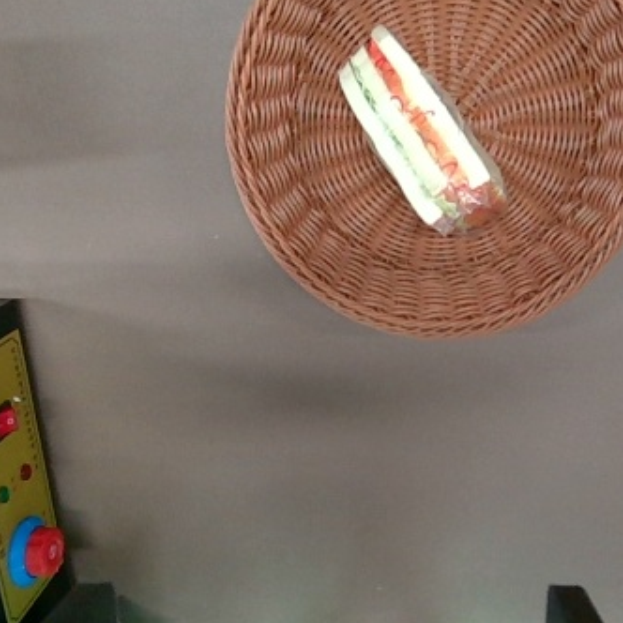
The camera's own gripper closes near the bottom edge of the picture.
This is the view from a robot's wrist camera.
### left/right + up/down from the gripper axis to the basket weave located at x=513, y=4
9.6 cm right / 23.7 cm up.

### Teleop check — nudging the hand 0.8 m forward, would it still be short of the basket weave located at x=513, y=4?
No.

